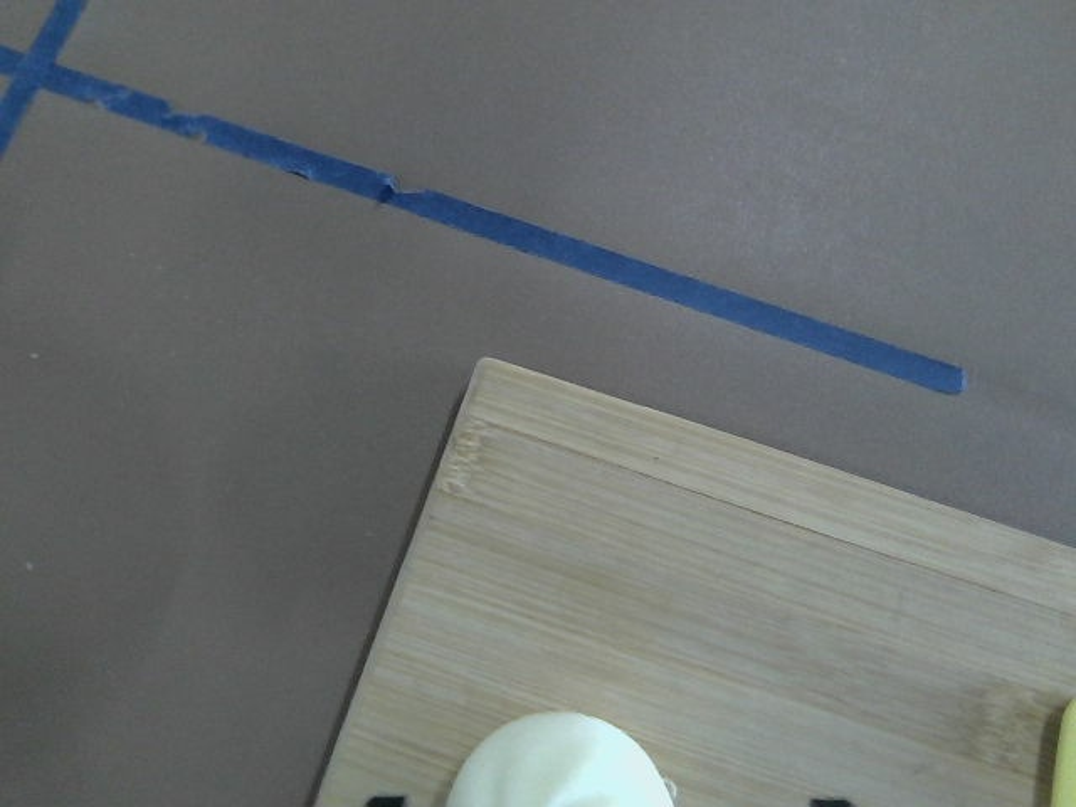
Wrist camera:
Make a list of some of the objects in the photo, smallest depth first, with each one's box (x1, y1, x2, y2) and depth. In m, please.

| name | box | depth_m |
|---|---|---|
| wooden cutting board | [318, 360, 1076, 807] | 0.216 |
| blue tape | [44, 66, 967, 393] | 0.253 |
| blue tape | [0, 0, 86, 156] | 0.257 |

